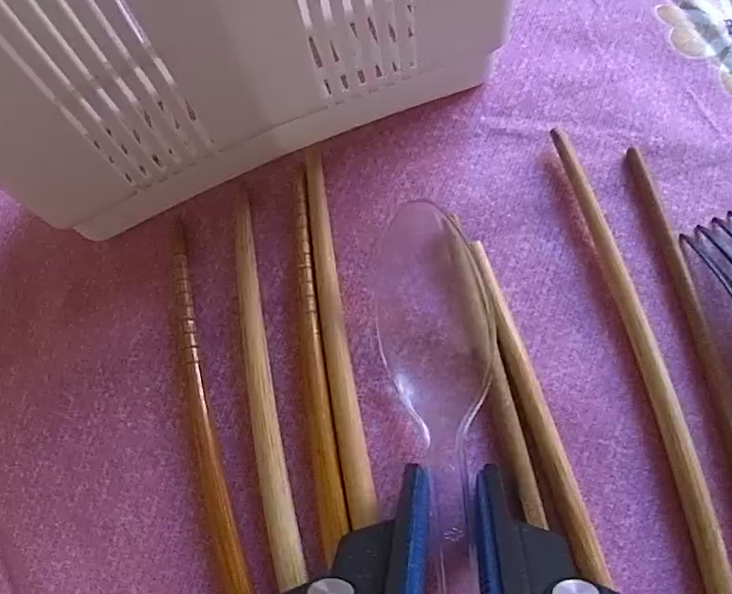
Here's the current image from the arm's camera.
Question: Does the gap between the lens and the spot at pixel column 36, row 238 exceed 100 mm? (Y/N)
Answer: Y

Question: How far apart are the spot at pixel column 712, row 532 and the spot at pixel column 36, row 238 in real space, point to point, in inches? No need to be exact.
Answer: Looks like 8 in.

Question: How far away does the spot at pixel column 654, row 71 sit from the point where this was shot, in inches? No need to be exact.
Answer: Estimated at 6 in.

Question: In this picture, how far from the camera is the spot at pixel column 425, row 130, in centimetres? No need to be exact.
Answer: 16 cm from the camera.

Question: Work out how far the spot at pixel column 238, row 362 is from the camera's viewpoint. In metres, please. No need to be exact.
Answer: 0.14 m from the camera.

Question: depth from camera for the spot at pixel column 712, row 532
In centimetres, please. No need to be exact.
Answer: About 11 cm from the camera.

